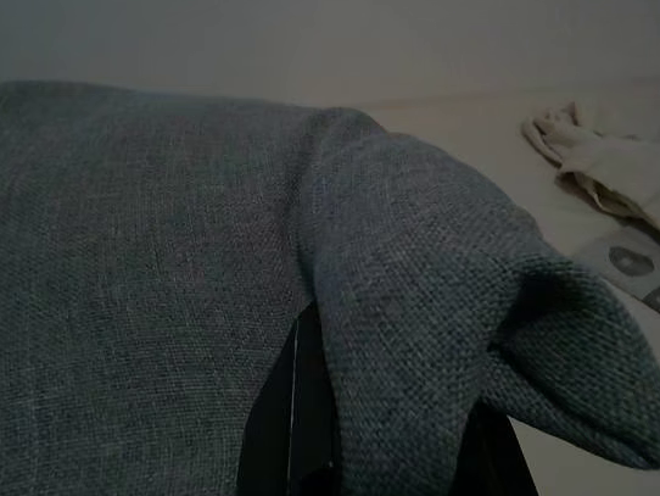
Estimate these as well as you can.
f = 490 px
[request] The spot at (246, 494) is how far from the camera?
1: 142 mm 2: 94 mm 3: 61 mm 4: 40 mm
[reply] 3
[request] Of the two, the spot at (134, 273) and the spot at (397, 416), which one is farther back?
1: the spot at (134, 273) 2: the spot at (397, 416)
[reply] 1
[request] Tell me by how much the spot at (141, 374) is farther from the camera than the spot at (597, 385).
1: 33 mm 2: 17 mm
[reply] 1
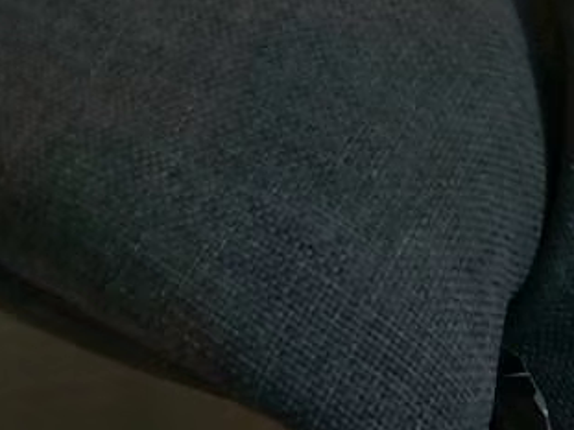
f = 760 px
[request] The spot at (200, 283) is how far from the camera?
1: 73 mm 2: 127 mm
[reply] 1
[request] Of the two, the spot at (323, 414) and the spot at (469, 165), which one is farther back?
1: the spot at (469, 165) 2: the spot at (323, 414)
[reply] 1
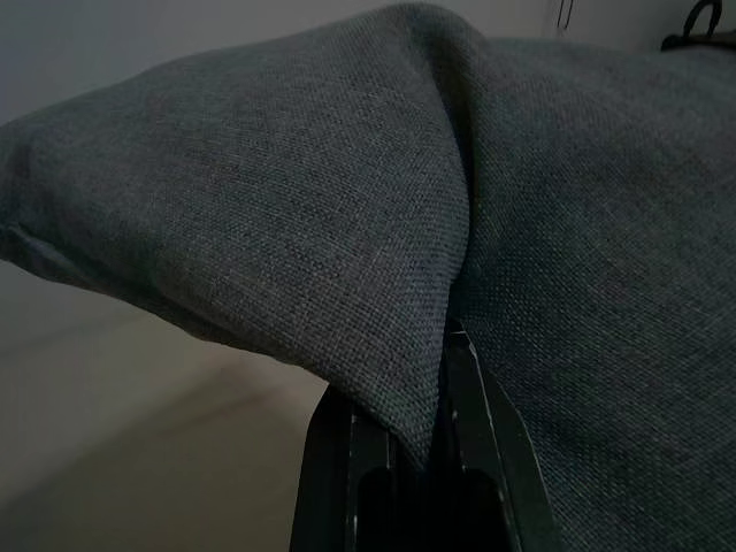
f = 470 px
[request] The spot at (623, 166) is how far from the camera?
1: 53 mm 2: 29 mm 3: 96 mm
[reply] 3
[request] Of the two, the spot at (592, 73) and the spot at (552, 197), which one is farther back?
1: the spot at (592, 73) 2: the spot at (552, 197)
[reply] 1
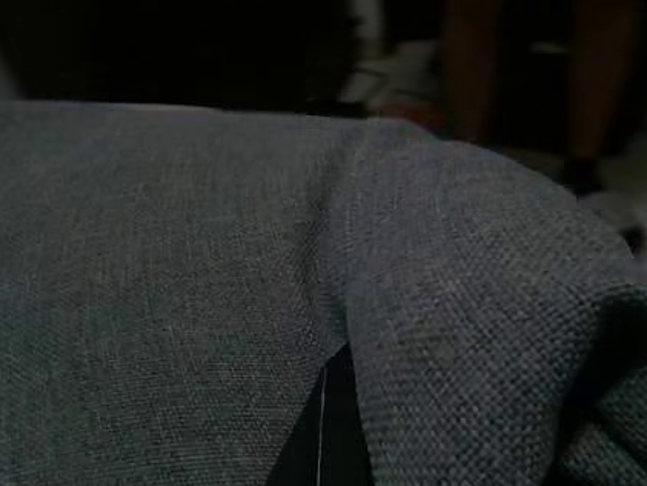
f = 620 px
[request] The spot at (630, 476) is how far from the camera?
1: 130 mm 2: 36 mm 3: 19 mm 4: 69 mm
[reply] 4
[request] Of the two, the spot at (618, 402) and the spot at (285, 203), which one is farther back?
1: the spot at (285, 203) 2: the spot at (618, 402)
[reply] 1
